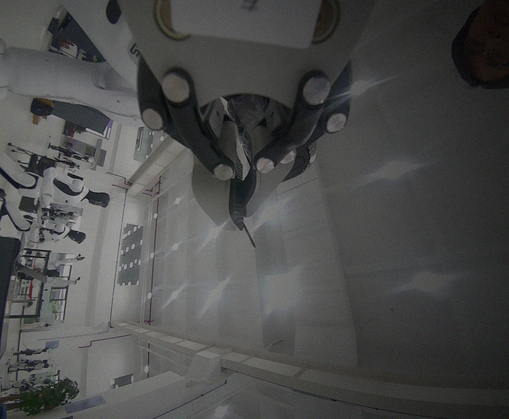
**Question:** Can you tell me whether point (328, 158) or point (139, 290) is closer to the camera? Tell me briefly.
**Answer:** That would be point (328, 158).

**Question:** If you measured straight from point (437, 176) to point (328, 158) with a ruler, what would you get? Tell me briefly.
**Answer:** It comes to 2.24 meters.

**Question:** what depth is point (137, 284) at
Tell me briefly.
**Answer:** Close to 10.30 meters.

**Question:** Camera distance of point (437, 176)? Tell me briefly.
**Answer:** It's 3.33 meters away.

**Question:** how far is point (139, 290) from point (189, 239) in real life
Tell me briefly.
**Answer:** Best guess: 5.13 meters.

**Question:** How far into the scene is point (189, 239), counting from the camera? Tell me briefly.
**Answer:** About 8.08 meters from the camera.

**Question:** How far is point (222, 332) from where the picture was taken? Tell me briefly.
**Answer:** Close to 6.24 meters.

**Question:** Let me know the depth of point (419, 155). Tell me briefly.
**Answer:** It's 3.51 meters away.

